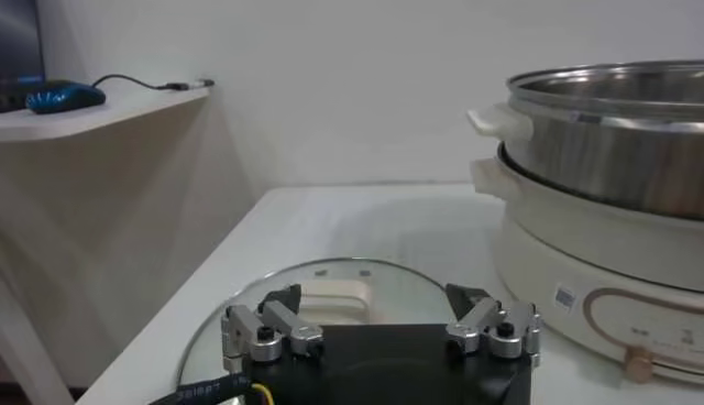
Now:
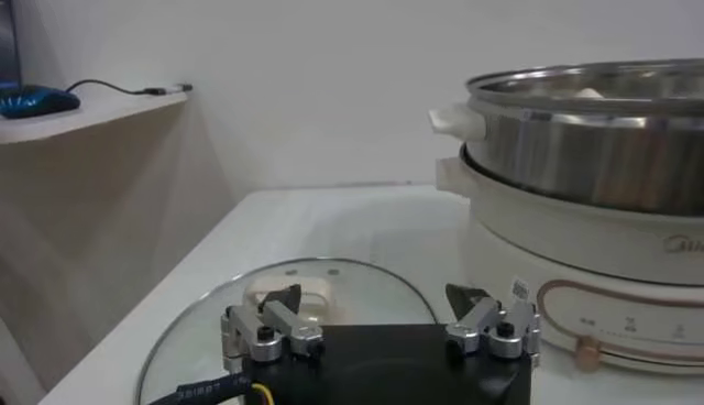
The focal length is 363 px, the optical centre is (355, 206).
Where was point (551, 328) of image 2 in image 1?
[599, 337]
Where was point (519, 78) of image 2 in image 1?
[563, 77]
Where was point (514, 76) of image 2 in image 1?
[557, 74]
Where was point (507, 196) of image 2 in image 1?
[555, 201]
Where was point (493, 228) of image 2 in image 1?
[535, 232]
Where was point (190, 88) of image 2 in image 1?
[212, 84]
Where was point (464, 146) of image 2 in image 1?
[502, 146]
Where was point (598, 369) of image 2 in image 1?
[649, 380]
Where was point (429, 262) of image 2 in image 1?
[460, 264]
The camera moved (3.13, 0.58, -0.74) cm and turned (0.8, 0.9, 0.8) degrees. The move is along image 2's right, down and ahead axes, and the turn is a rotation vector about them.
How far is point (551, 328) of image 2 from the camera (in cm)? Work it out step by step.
Match in image 1: (599, 337)
Lens distortion: small
With the camera's turn undone = (599, 337) rotated by (-0.8, -0.9, -0.8) degrees = (594, 338)
Disparity in x = 594 - 551 = 43 px
Pixels from centre = 594 - 355 = 239 px
Depth = (focal length * move right - pixels from centre * move ahead) / disparity = (363 * 3.13 - 239 * (-0.74)) / 43 = (1136.19 - (-176.86)) / 43 = 1313.05 / 43 = 30.5 cm
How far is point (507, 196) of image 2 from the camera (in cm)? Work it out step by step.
Match in image 1: (555, 201)
Lens distortion: small
With the camera's turn undone = (555, 201) rotated by (-0.8, -0.9, -0.8) degrees = (548, 203)
Disparity in x = 548 - 507 = 41 px
Pixels from centre = 548 - 355 = 193 px
Depth = (focal length * move right - pixels from centre * move ahead) / disparity = (363 * 3.13 - 193 * (-0.74)) / 41 = (1136.19 - (-142.82)) / 41 = 1279.01 / 41 = 31.2 cm
